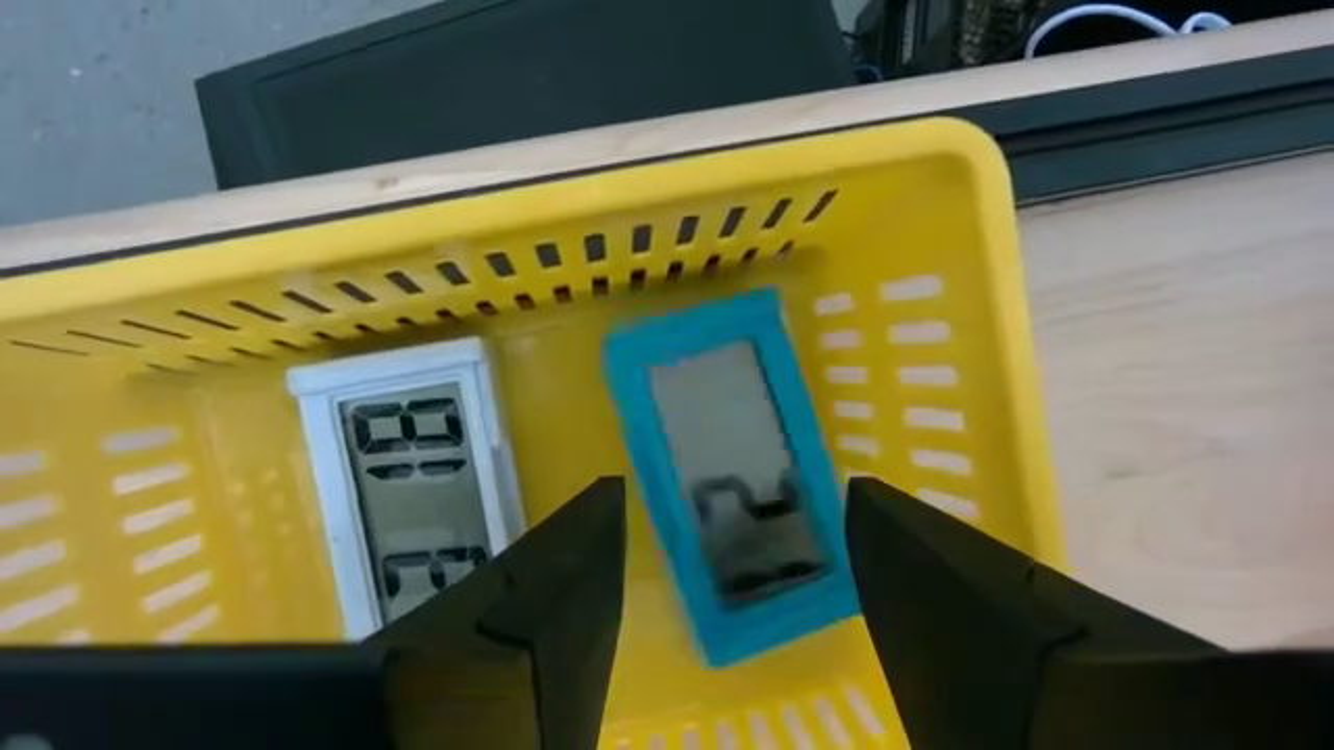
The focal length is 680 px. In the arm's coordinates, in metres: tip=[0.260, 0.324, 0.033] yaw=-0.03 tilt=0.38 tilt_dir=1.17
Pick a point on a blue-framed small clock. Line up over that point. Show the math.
Blue-framed small clock: at (728, 490)
Spot straight below the gripper: (721, 491)
Gap right in the image ≈ 0.002 m
Gap up in the image ≈ 0.000 m
Image right, in the arm's axes = (cos(yaw), sin(yaw)) = (cos(-0.03), sin(-0.03)) = (1.000, -0.030)
Image up, in the arm's axes = (-sin(yaw), cos(yaw)) = (0.030, 1.000)
Move = gap right · image right + gap up · image up = 0.002 · (1.000, -0.030) + 0.000 · (0.030, 1.000) = (0.002, 0.000) m
Target = tip + move = (0.260, 0.324) + (0.002, 0.000) = (0.262, 0.324) m
Length of the move = √(0.002² + 0.000²) = 0.002 m
Lined up already (within 0.02 m)? 0.002 < 0.02, so yes
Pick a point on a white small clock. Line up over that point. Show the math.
White small clock: at (407, 490)
Spot straight below the gripper: (721, 491)
Gap right in the image ≈ -0.056 m
Gap up in the image ≈ -0.001 m
Image right, in the arm's axes = (cos(yaw), sin(yaw)) = (cos(-0.03), sin(-0.03)) = (1.000, -0.030)
Image up, in the arm's axes = (-sin(yaw), cos(yaw)) = (0.030, 1.000)
Move = gap right · image right + gap up · image up = -0.056 · (1.000, -0.030) + (-0.001) · (0.030, 1.000) = (-0.056, 0.001) m
Target = tip + move = (0.260, 0.324) + (-0.056, 0.001) = (0.204, 0.325) m
Length of the move = √((-0.056)² + 0.001²) = 0.056 m
Lined up already (within 0.02 m)? 0.056 ≥ 0.02, so no
